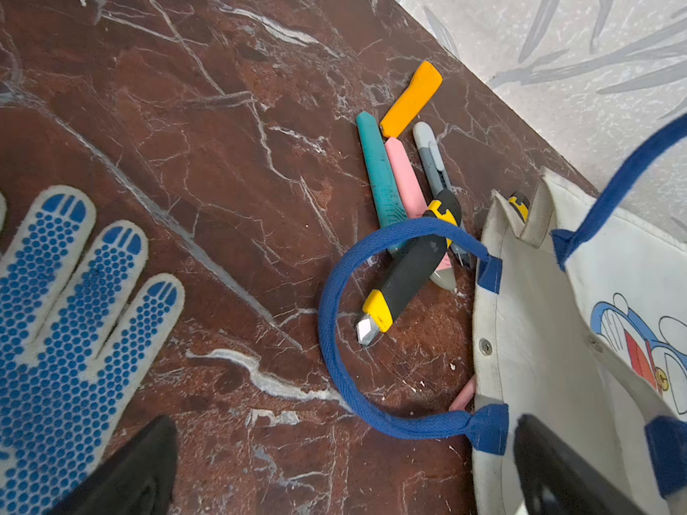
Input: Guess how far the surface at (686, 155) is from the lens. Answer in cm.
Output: 58.9 cm
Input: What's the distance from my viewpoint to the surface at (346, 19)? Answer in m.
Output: 0.387 m
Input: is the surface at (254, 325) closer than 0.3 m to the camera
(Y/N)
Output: Y
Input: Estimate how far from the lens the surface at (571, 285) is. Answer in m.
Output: 0.298 m
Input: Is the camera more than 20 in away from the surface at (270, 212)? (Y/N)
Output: N
